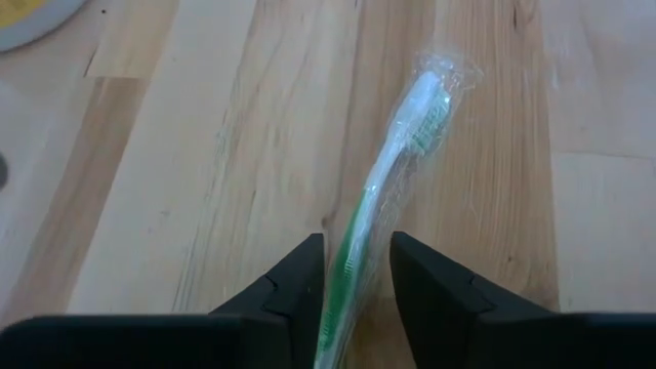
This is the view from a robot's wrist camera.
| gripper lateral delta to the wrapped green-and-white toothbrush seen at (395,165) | Right: 1.5 centimetres |
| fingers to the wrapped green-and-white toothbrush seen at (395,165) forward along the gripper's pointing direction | 2.7 centimetres |
